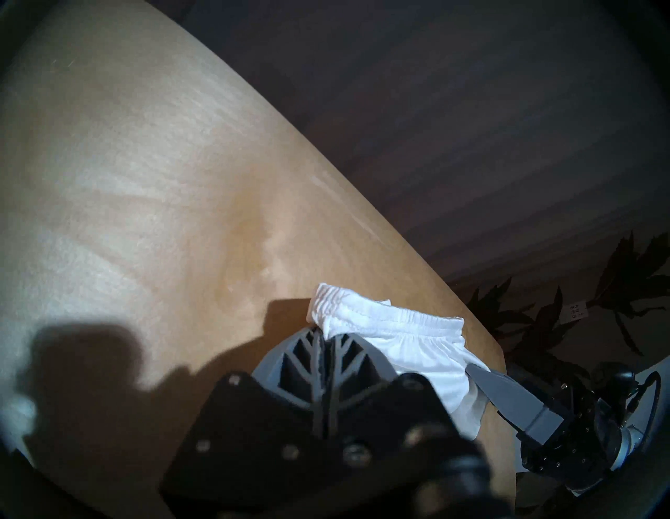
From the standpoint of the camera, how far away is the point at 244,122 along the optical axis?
186mm

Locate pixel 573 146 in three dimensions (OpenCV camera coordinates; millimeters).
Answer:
(785, -361, 663)

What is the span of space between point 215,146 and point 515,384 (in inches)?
10.39

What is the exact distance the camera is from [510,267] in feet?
3.66

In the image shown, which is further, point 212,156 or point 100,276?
point 212,156

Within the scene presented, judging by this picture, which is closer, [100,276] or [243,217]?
[100,276]

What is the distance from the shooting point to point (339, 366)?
3.46 inches

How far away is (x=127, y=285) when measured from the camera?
0.10 meters

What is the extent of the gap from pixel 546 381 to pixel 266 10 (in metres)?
1.63

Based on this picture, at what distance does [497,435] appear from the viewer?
40.2cm

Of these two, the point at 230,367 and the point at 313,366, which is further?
the point at 230,367

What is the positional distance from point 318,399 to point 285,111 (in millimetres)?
851

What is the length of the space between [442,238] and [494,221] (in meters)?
0.21

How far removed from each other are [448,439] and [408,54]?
0.80 meters

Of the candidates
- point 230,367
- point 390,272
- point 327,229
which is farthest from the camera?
point 390,272

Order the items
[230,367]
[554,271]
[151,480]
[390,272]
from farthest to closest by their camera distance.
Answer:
1. [554,271]
2. [390,272]
3. [230,367]
4. [151,480]

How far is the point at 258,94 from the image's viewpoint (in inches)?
8.34

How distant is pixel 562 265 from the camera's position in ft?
3.49

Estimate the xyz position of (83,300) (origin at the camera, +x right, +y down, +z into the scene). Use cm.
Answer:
(-9.6, 1.6, 8.2)

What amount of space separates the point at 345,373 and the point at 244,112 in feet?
0.66

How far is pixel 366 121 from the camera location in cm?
74.9

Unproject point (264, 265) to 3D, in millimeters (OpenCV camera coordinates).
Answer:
(-41, 4, 156)

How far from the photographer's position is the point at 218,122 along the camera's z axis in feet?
0.55
